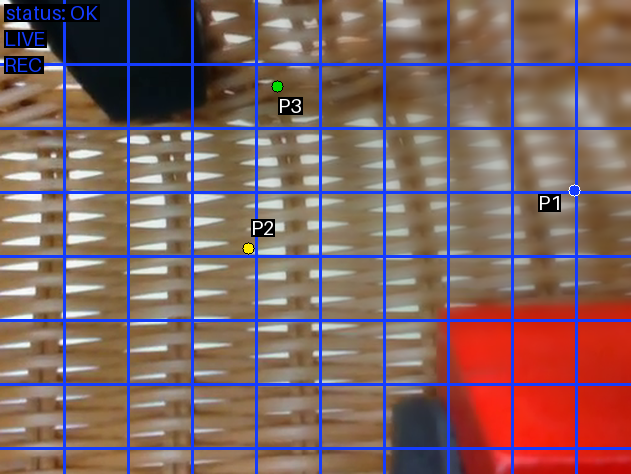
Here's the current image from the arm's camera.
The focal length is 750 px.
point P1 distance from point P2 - 69 mm
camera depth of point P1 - 158 mm
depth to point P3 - 164 mm
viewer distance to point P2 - 159 mm
